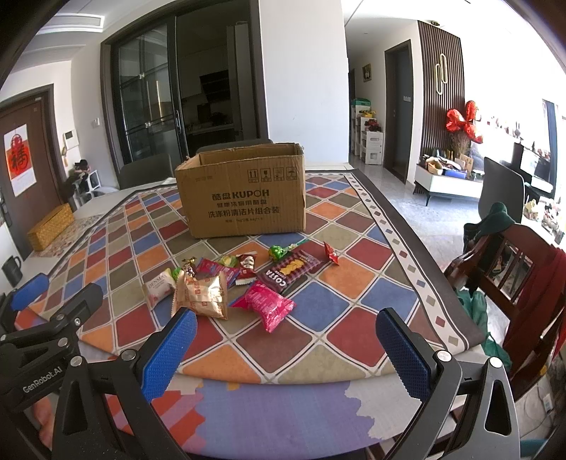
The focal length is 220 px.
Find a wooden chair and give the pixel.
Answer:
(509, 268)

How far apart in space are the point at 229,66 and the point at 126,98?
1028 millimetres

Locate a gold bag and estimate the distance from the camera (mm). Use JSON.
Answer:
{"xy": [201, 293], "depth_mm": 258}

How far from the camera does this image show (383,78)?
2487mm

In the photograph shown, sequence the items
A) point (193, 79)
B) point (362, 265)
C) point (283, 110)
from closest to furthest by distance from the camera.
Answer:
1. point (362, 265)
2. point (283, 110)
3. point (193, 79)

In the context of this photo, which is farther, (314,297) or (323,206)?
(323,206)

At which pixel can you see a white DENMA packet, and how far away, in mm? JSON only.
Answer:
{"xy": [159, 285], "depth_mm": 284}

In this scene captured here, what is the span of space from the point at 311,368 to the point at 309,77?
1.627 meters

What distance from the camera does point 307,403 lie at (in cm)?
17.0

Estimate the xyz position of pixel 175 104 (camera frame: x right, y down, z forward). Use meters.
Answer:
(-0.911, -1.149, 1.355)

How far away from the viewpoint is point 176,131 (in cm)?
150.6

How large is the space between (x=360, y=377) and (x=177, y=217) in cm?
53.6

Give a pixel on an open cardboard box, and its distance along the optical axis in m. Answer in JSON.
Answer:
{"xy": [242, 193], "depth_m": 0.363}

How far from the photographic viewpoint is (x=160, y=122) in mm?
1462

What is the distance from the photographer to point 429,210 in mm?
2008

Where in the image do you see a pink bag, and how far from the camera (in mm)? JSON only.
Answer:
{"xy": [267, 308], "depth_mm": 246}

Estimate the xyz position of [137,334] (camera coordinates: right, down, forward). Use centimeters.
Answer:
(-20.9, 12.8, 23.6)

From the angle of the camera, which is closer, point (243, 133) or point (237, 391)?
point (237, 391)

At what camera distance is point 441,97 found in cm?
160.5

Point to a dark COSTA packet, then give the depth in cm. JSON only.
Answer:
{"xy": [292, 270], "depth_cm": 30.8}

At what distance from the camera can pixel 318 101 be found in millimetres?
1297

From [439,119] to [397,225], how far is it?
249.7cm

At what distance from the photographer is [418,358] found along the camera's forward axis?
0.062m
